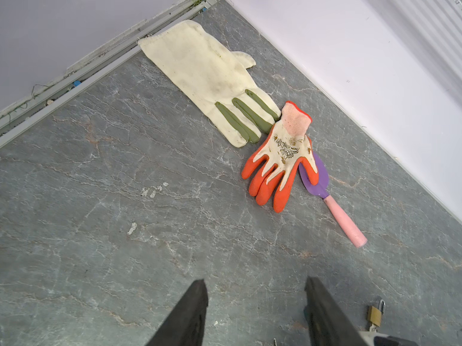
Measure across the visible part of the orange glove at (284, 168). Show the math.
Real size ≈ 16.2 cm
Opposite edges: (260, 205), (306, 135)
Apparent size = √((306 − 260)² + (205 − 135)²) = 84 px
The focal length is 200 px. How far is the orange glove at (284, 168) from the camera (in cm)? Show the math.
Distance = focal length × real size ÷ apparent size = 200 × 16.2 ÷ 84 = 38.6 cm
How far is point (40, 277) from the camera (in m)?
0.217
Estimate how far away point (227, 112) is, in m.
0.366
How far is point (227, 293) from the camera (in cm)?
28.7
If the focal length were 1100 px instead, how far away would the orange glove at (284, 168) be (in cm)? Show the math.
Distance = focal length × real size ÷ apparent size = 1100 × 16.2 ÷ 84 = 212.1 cm
